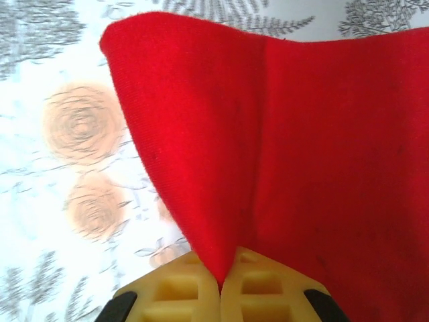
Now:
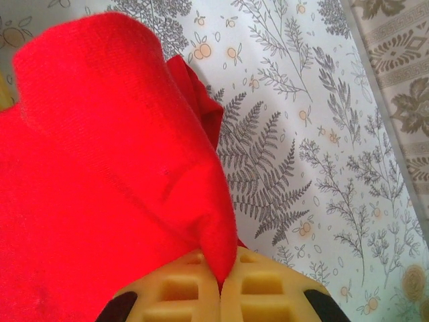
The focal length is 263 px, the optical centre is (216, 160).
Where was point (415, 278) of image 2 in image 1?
out of view
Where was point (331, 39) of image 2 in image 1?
out of view
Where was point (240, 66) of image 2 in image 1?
out of view
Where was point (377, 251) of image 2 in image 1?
out of view
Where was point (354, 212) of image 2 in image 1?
out of view
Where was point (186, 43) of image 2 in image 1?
out of view
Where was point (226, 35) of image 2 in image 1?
out of view
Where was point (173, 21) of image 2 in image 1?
out of view
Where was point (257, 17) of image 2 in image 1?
out of view
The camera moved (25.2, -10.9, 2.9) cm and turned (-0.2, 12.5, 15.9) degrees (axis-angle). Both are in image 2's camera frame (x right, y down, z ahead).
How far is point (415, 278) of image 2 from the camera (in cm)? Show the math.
Same point in image 1: out of view, so can't triangulate
Depth by eye ≈ 29.4 cm
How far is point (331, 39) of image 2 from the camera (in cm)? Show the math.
Same point in image 1: out of view, so can't triangulate
Depth by eye ≈ 27.0 cm
